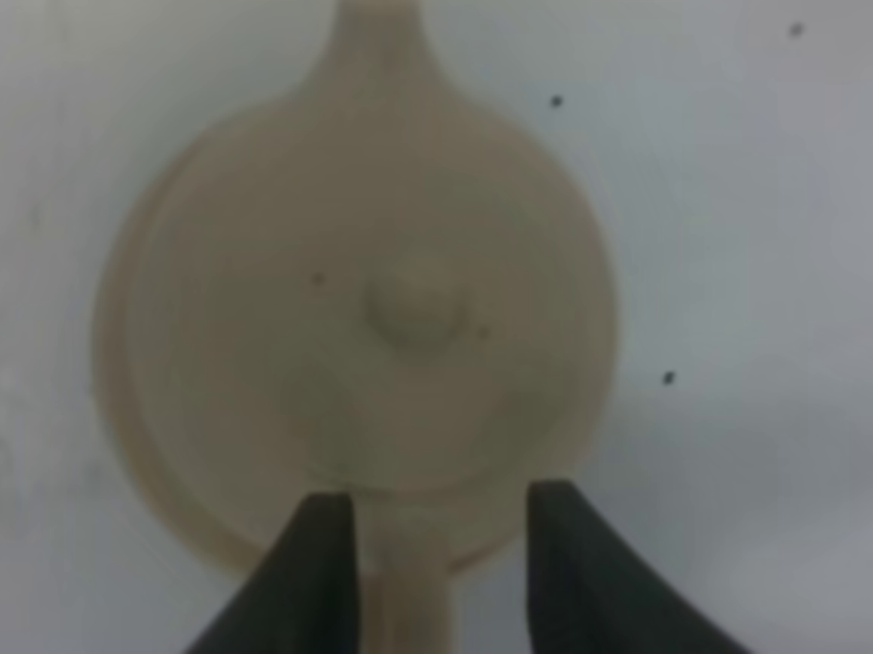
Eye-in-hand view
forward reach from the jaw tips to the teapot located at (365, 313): 8.9 centimeters
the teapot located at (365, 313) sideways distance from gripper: 0.8 centimeters left
